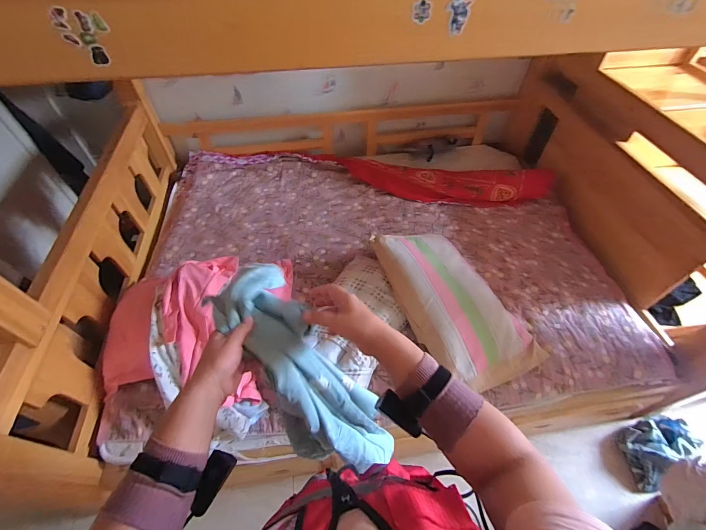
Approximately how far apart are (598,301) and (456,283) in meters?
0.590

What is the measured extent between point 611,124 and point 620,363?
3.182ft

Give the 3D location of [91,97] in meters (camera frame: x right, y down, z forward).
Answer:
(-1.054, -0.675, 1.331)

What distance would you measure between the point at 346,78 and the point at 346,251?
863mm

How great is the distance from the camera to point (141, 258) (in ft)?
4.479

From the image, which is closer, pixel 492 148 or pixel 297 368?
pixel 297 368

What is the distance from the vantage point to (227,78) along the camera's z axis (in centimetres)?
157.4

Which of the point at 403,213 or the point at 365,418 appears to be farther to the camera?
the point at 403,213

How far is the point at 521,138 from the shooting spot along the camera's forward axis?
177.4 cm

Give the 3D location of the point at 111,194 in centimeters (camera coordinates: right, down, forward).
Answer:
(-88.9, -26.2, 121.9)

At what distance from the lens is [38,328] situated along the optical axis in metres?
0.833

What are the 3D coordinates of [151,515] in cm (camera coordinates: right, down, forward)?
(-21.6, 26.8, 35.5)

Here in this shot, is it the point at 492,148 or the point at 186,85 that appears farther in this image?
the point at 492,148

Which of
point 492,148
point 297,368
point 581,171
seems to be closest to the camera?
point 297,368

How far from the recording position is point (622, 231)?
4.492 feet

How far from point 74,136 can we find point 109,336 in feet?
3.330

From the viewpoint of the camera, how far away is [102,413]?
1.040m

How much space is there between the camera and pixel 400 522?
0.921ft

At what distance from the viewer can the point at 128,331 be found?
3.619 ft

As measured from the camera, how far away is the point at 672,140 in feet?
3.806

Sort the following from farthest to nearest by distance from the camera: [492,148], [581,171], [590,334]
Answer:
[492,148]
[581,171]
[590,334]

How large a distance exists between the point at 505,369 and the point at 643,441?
0.668 m

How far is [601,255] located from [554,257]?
231 millimetres
